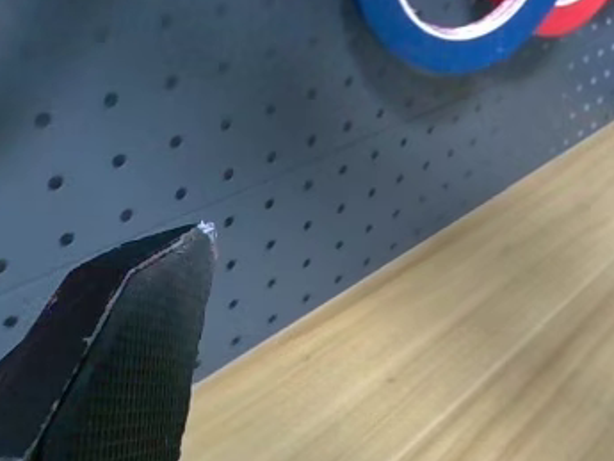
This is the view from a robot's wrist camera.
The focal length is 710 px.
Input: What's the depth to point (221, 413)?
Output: 34.0cm
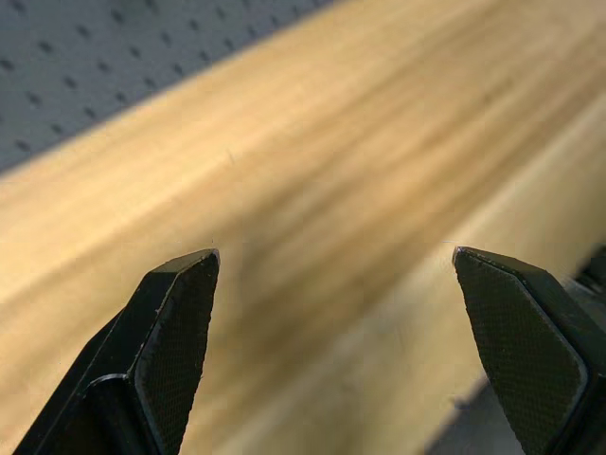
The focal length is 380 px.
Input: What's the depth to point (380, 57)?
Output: 30.0cm
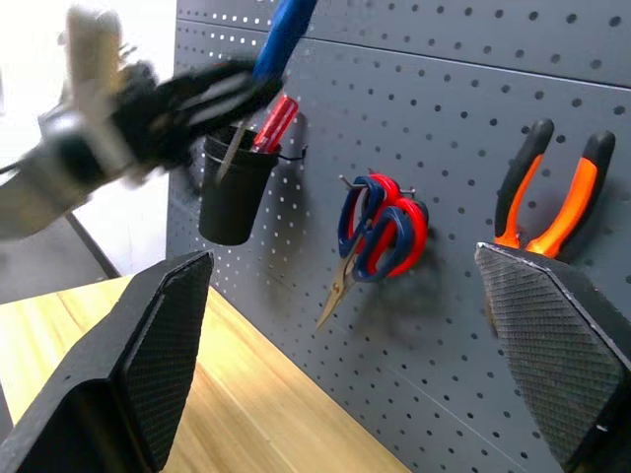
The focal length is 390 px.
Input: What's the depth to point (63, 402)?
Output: 5.5cm
